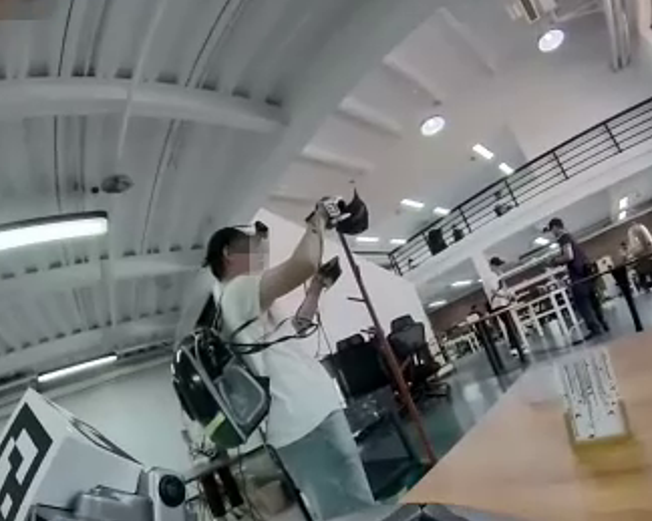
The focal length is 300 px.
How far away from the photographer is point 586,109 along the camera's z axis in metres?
4.518

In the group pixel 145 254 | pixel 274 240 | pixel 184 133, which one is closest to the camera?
pixel 184 133

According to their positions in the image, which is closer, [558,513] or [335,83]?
[558,513]

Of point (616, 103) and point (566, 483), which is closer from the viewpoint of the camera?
point (566, 483)

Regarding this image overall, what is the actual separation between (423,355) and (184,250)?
3.010 meters

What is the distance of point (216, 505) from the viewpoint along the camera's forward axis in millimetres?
2758

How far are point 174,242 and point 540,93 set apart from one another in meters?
6.733

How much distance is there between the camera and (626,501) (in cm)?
14.0

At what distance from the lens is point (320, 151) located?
6.376 m

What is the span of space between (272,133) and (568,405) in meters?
2.326

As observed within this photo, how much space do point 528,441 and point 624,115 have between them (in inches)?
269.21

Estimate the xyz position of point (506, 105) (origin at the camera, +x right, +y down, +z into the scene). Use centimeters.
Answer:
(346.2, -350.5, 564.2)

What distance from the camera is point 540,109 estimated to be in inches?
204.53

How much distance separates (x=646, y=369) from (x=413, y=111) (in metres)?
6.796

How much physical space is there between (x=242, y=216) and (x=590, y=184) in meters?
5.907

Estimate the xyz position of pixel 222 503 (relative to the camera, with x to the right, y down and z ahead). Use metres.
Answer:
(-1.370, 2.578, 2.798)

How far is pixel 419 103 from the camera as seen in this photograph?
605.1cm

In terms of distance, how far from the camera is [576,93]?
457.3 centimetres

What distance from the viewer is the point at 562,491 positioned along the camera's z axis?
8.61 inches

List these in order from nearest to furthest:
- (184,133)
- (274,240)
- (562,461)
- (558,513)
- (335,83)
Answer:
(558,513)
(562,461)
(335,83)
(184,133)
(274,240)

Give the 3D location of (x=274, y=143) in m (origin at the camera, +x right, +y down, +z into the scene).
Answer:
(-0.377, -0.822, 2.263)

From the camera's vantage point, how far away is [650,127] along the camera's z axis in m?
3.348
